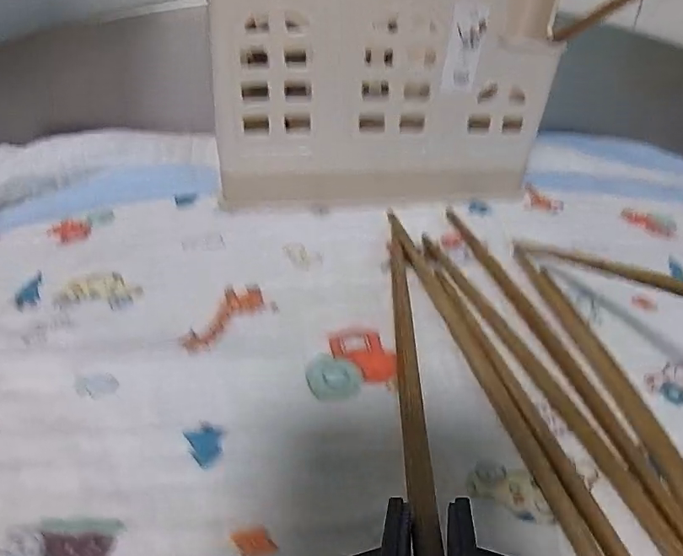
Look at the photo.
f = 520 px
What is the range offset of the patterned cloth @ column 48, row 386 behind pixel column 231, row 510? 4.0 centimetres
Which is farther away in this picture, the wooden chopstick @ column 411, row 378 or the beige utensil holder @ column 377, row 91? The beige utensil holder
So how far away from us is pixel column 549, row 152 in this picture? 37.8 centimetres
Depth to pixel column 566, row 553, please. 14.5 centimetres
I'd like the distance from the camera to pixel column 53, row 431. 18.3 centimetres
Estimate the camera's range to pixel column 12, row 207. 31.8 centimetres
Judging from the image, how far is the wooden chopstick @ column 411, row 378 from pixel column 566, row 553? 9.0 centimetres
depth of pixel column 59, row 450 17.7 centimetres
